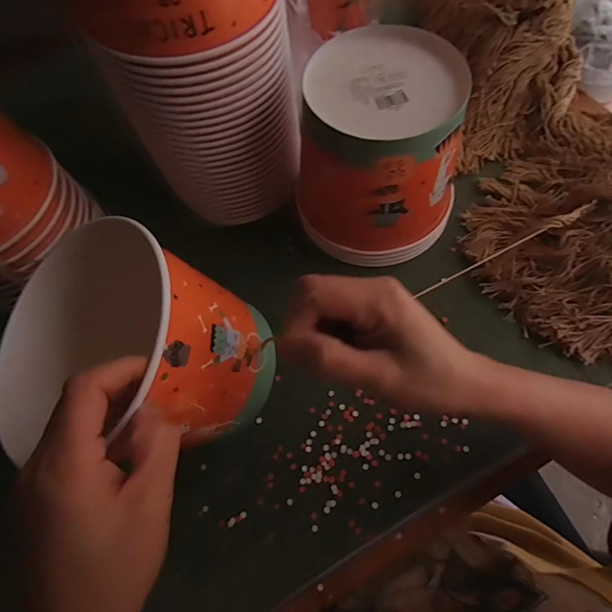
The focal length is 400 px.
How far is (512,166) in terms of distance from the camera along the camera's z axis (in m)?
0.45

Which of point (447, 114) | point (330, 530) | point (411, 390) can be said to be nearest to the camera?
point (411, 390)

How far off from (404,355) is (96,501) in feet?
0.51

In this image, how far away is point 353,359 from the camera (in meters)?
0.20

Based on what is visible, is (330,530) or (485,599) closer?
(485,599)

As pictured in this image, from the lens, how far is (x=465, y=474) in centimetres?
34.4

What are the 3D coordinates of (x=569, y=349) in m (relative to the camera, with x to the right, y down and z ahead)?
(0.245, 0.040, 0.366)

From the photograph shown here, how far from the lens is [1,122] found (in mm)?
342

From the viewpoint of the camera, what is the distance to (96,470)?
178 millimetres

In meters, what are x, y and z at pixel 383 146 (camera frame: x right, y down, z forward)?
(0.058, -0.118, 0.294)

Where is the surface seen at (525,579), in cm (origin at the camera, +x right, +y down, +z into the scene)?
(13.5, 16.8, 24.6)

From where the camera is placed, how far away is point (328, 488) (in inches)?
13.61

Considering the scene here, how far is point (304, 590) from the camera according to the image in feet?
1.06

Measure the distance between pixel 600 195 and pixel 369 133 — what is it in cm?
24.1

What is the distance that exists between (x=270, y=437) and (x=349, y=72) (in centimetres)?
32.2

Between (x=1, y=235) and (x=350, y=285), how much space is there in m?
0.33

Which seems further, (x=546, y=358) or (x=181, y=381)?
(x=546, y=358)

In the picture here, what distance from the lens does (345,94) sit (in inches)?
12.53

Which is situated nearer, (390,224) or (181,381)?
(181,381)

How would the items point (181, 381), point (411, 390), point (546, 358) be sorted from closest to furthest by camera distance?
point (411, 390) → point (181, 381) → point (546, 358)

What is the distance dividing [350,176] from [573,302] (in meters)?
0.24

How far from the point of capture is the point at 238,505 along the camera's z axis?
0.35m

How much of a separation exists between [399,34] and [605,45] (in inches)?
37.96
